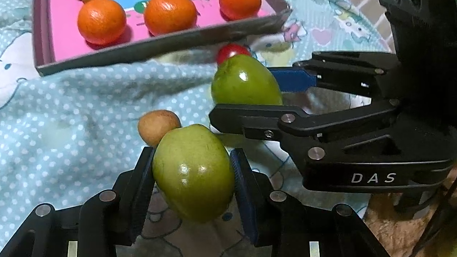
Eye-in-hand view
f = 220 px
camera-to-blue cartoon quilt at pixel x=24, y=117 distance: 4.4 inches
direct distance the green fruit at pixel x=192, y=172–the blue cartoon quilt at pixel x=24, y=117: 4.4 inches
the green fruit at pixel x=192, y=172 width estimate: 1.4 inches
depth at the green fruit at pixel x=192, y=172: 3.6 inches
